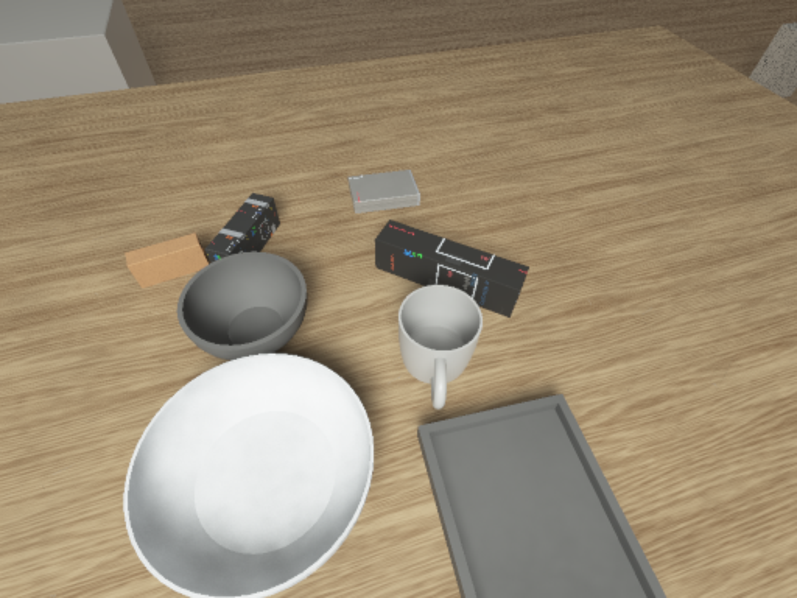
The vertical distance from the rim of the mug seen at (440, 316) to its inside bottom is 5 cm.
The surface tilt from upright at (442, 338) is 90 deg.
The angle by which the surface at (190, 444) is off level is 36 deg.
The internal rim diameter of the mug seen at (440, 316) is 7 cm.
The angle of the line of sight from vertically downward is 39 deg.
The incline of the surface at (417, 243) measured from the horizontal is 1 deg.
